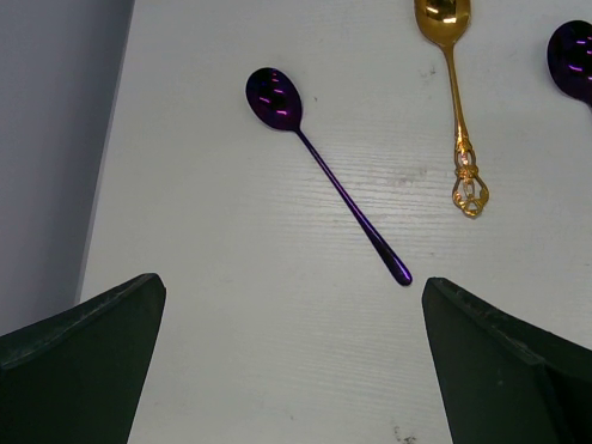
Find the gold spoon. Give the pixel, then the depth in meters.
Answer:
(452, 71), 0.359 meters

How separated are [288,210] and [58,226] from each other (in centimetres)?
21.9

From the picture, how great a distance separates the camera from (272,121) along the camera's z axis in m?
0.380

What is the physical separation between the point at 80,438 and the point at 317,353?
25.5cm

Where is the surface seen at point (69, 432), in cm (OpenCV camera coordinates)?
(-4.6, 4.3, 9.4)

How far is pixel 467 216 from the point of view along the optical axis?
1.096 feet

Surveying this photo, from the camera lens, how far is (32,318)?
0.410 meters

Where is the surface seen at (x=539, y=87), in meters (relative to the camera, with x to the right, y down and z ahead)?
(0.181, -0.099, 0.340)

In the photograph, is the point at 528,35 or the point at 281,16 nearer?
the point at 528,35

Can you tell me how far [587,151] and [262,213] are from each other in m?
0.243

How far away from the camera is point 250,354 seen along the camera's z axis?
0.355 meters

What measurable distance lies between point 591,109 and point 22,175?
0.446 metres

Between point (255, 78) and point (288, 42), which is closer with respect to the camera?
point (255, 78)

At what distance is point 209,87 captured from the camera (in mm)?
419

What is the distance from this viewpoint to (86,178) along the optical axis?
44.9 cm

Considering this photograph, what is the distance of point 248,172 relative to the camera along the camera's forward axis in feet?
1.279

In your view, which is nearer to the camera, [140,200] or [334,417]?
[334,417]

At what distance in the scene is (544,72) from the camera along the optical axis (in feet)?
1.120
